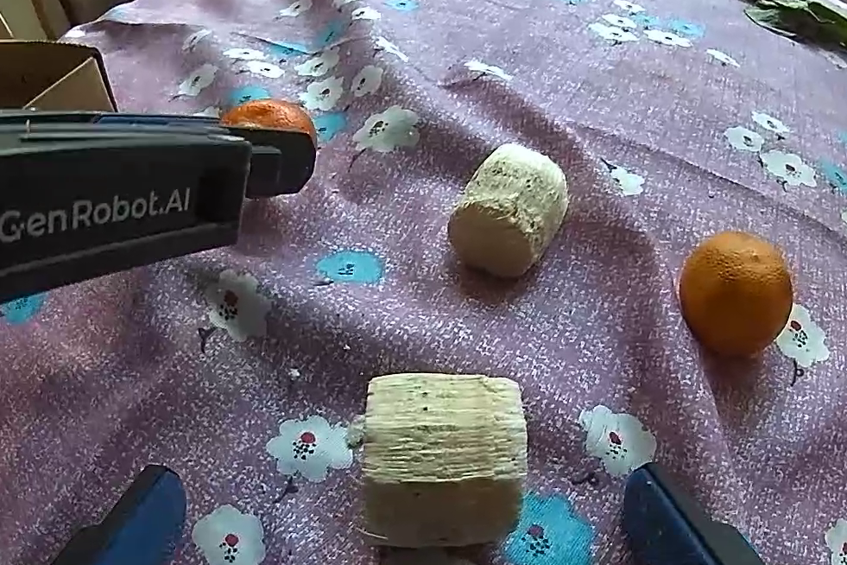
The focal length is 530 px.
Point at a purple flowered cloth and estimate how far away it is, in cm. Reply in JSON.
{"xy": [584, 83], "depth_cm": 21.6}
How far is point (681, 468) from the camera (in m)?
0.11
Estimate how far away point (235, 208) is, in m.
0.09
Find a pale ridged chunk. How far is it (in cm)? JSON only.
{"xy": [444, 460], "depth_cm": 9.1}
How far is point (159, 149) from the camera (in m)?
0.07
